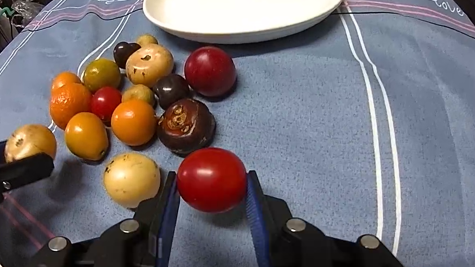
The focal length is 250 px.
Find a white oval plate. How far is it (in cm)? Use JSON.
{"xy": [177, 17], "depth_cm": 29.5}
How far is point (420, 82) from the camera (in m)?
0.165
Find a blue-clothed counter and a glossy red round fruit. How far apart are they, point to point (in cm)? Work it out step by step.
Blue-clothed counter: pixel (420, 102), depth ≈ 15.2 cm
Glossy red round fruit: pixel (212, 179), depth ≈ 10.5 cm
Gap in the image plane ≈ 17.4 cm
Depth gap = 15.2 - 10.5 = 4.7 cm
Straight-line distance = sqrt(gap in the image plane^2 + depth gap^2) = sqrt(17.4^2 + 4.7^2) = 18.0 cm
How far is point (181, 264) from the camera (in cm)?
12.8
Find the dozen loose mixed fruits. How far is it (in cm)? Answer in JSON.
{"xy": [134, 121], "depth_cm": 17.4}
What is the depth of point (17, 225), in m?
0.146
